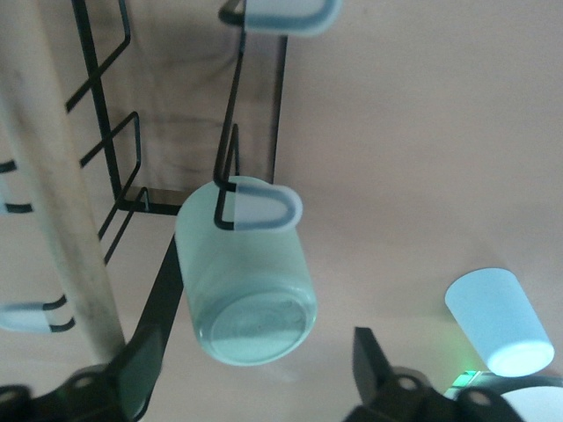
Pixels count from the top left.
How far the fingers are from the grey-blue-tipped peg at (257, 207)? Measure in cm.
Around 7.5 centimetres to the grey-blue-tipped peg at (257, 207).
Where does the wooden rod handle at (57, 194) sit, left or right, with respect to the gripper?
The answer is left.
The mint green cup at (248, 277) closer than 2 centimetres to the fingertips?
no
